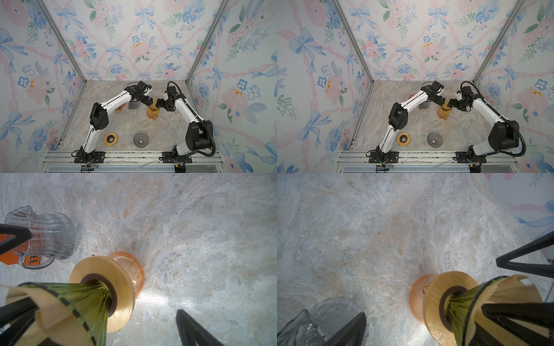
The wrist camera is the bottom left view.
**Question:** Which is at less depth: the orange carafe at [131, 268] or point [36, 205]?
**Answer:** orange carafe at [131, 268]

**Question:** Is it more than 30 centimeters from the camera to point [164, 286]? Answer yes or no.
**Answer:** No.

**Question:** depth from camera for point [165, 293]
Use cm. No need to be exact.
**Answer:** 20

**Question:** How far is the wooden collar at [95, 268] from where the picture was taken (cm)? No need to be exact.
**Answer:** 12

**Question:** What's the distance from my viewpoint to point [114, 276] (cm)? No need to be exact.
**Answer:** 12

